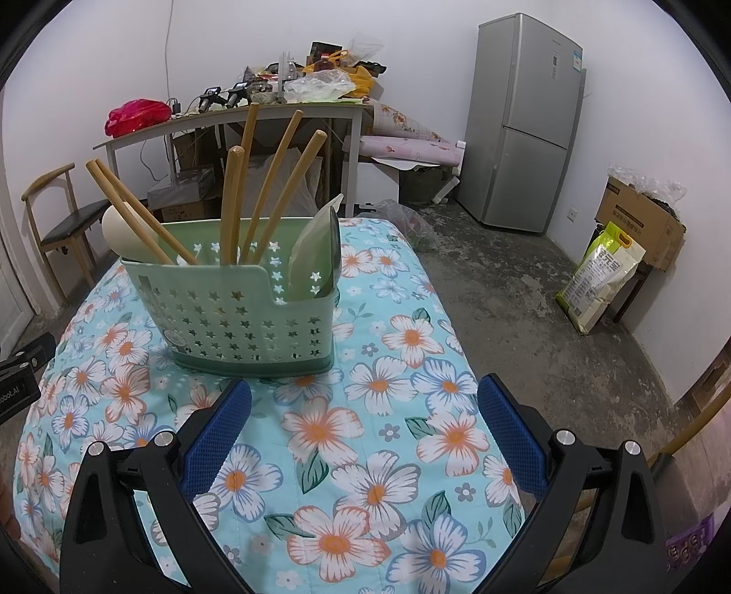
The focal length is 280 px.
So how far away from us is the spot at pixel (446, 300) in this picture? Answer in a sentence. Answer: The depth is 118.0 centimetres.
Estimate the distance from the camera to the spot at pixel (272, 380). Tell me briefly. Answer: Maybe 25.7 centimetres.
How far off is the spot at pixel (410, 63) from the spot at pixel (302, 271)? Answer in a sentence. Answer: I'd say 223.6 centimetres.
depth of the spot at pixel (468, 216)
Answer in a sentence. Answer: The depth is 196.3 centimetres.
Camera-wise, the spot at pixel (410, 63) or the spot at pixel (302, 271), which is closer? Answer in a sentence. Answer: It looks like the spot at pixel (302, 271) is nearer.
